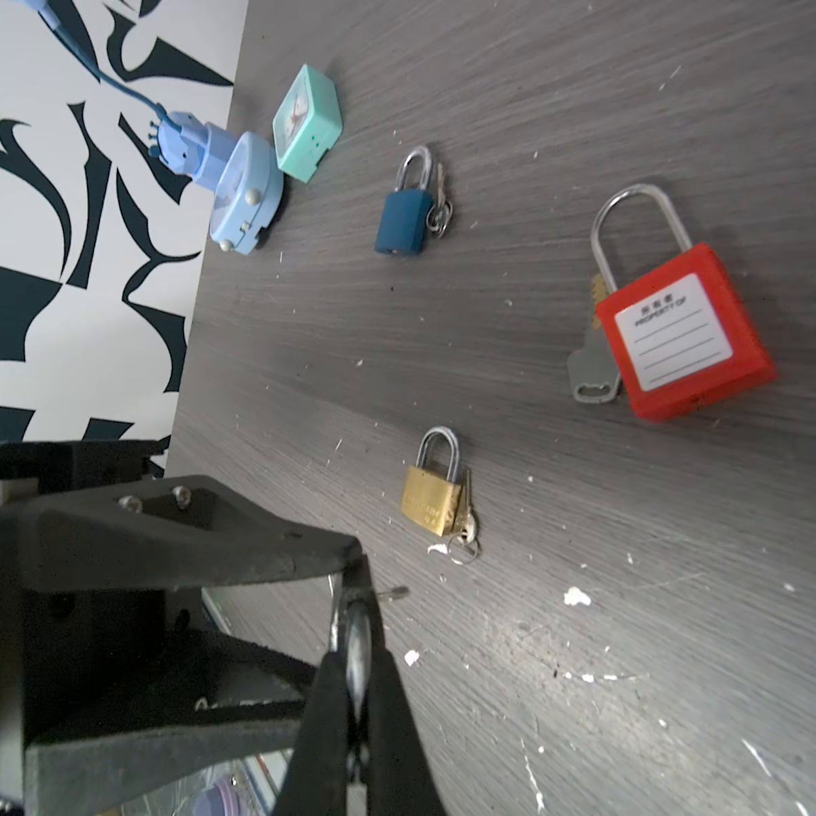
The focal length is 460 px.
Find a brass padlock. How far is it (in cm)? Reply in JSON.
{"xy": [433, 494], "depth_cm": 24.6}
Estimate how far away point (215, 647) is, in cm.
14.8
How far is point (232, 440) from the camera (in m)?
0.48
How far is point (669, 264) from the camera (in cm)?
15.9
